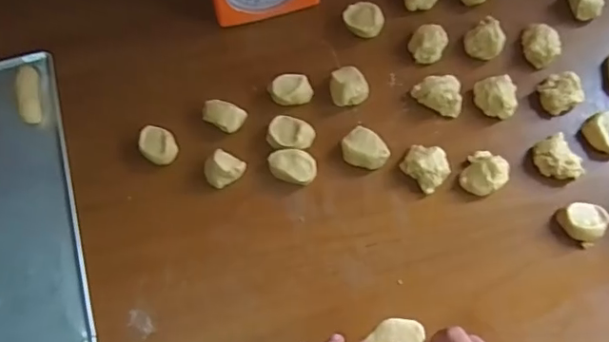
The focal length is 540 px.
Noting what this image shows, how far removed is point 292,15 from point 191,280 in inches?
12.91

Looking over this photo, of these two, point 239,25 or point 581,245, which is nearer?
point 581,245

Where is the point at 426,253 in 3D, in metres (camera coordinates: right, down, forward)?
(0.124, 0.084, 0.545)

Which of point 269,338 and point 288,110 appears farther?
point 288,110

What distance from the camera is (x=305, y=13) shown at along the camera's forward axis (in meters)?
0.639

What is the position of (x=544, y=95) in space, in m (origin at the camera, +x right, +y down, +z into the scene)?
(0.260, -0.082, 0.585)

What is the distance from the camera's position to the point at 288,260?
1.829 feet

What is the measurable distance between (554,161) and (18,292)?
56.6cm

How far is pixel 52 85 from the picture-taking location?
0.614 metres

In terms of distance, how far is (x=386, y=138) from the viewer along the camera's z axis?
58.7cm

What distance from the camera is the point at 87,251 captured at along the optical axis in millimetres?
554

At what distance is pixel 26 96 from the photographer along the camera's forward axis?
59.6cm

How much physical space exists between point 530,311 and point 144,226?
39.9 cm

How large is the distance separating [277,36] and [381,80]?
0.134 metres

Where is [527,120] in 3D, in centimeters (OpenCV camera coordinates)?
(24.3, -5.5, 58.7)

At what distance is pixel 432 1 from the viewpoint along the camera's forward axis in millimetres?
627

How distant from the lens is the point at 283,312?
0.542 m

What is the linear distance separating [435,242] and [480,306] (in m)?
0.074

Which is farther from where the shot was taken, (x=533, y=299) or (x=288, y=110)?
(x=288, y=110)

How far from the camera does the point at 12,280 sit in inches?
21.65
